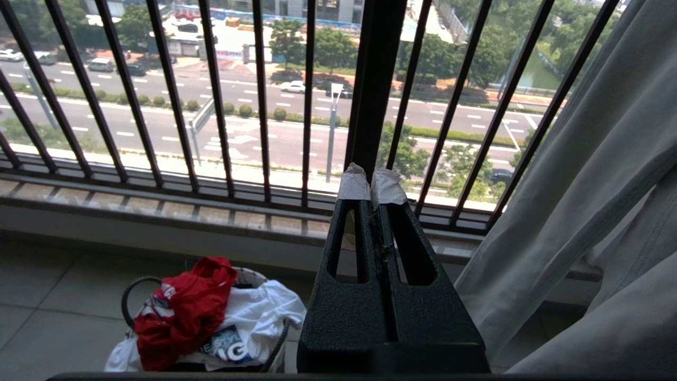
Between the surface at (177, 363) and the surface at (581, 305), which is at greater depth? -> the surface at (581, 305)
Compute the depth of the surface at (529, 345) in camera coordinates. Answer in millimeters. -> about 1149 mm
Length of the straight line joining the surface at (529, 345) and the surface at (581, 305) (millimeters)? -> about 261 mm
